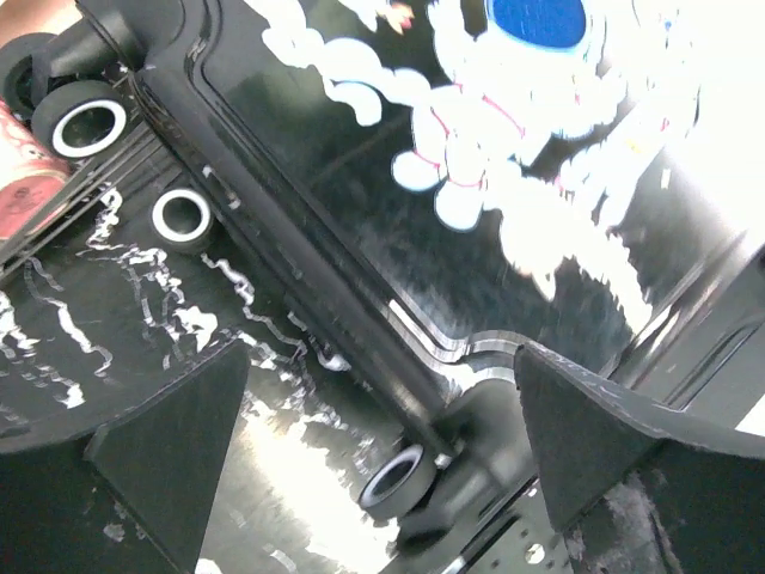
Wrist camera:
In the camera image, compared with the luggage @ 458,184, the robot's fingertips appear lower.
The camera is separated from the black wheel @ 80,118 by 24.9 centimeters.
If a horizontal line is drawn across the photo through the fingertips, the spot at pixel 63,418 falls below it.
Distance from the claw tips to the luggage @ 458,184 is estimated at 13.8 centimeters.
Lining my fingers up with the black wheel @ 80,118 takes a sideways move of 16.3 centimeters left.
